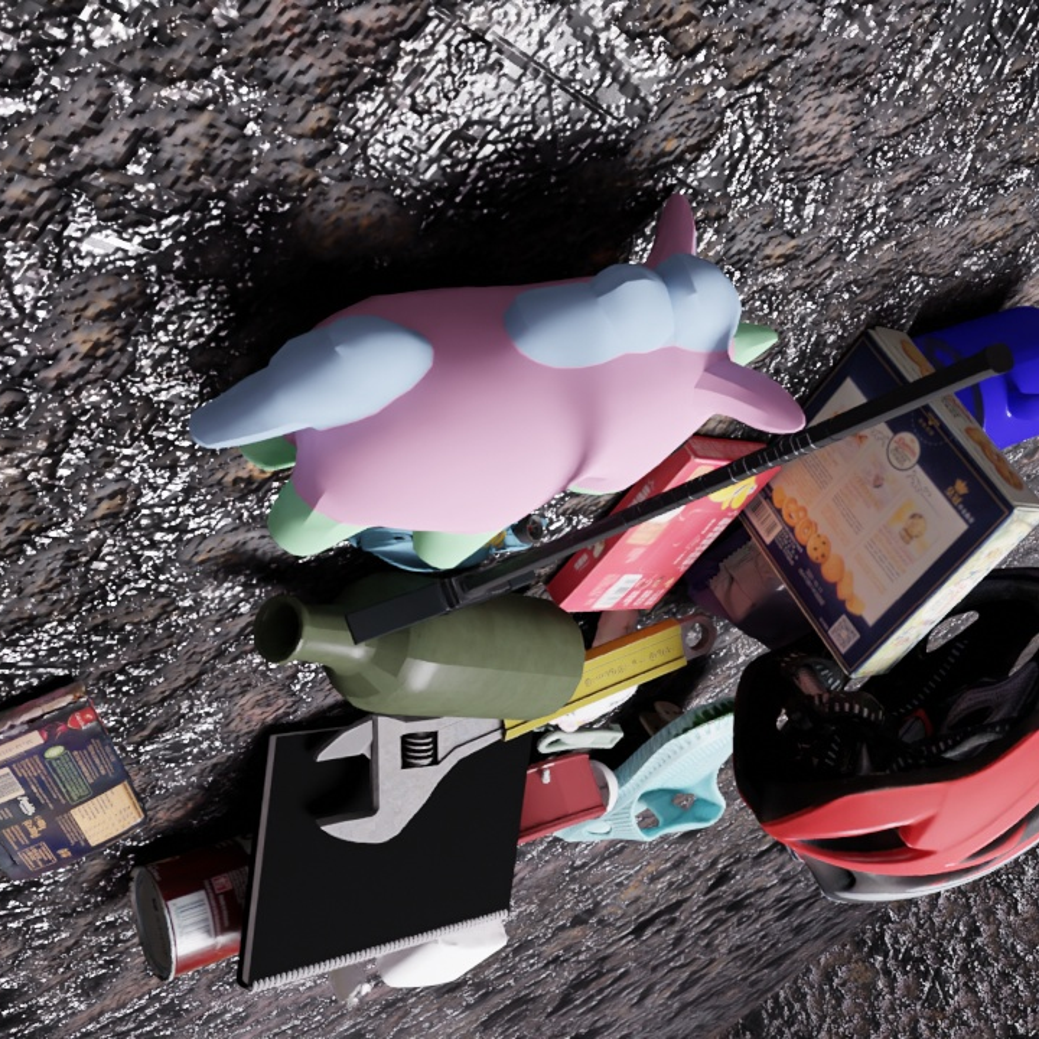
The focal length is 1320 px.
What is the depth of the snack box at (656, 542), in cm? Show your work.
Edges: (740, 440), (582, 612)
True size ≈ 13.8 cm
Size in the image = √((740 - 582)² + (612 - 440)²) = 234 px
Depth = focal length × true size / size in the image = 1320 × 13.8 / 234 = 77.8 cm
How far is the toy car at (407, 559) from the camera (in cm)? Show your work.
Edges: (351, 545), (546, 532)
True size ≈ 9.3 cm
Size in the image = √((546 - 351)² + (545 - 532)²) = 195 px
Depth = focal length × true size / size in the image = 1320 × 9.3 / 195 = 63.0 cm
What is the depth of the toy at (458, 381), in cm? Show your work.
Edges: (190, 436), (694, 230)
True size ≈ 21.3 cm
Size in the image = √((694 - 190)² + (436 - 230)²) = 544 px
Depth = focal length × true size / size in the image = 1320 × 21.3 / 544 = 51.7 cm
